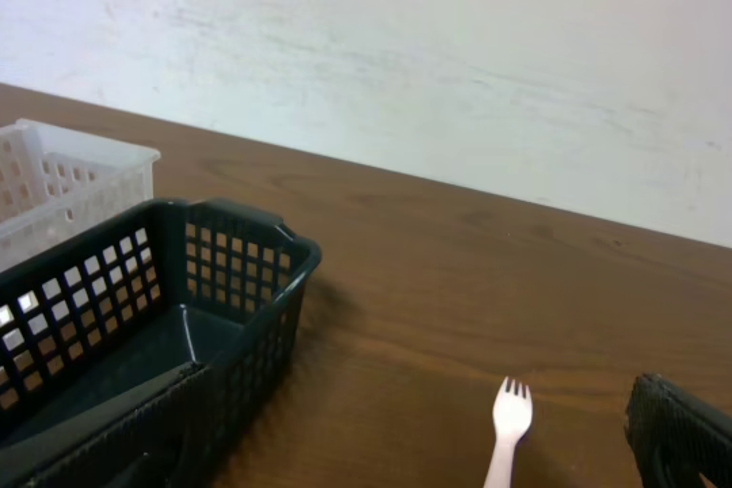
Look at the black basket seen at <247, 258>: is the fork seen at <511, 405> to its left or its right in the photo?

right

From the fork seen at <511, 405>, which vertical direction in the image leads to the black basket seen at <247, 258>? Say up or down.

up

